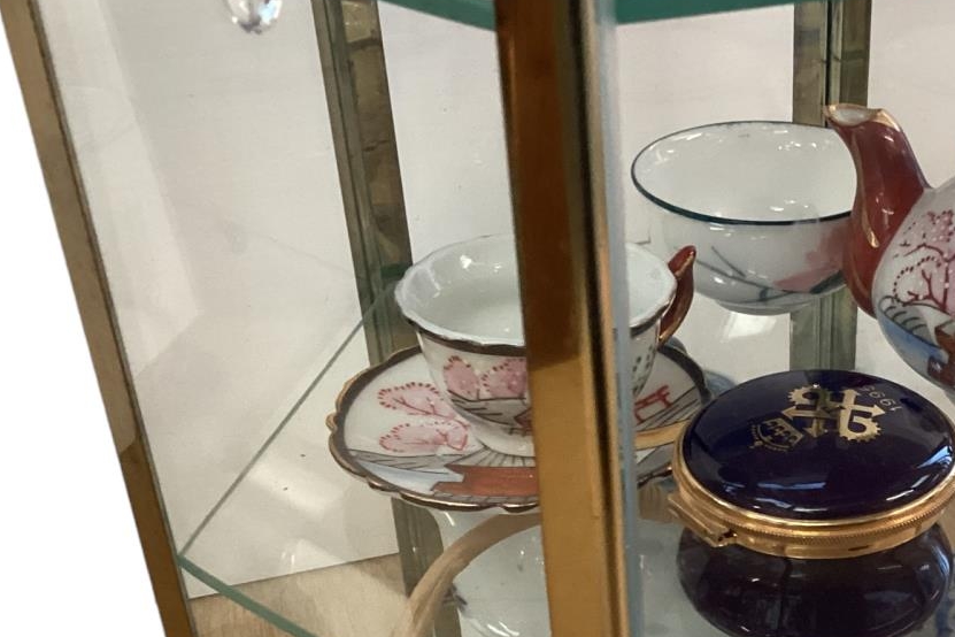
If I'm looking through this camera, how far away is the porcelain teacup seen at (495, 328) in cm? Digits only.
46.2

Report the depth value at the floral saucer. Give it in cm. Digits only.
47.2

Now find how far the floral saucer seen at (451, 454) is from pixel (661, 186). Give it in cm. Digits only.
7.1

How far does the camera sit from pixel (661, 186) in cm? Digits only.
49.2

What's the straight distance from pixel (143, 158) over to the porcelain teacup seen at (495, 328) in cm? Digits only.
7.4

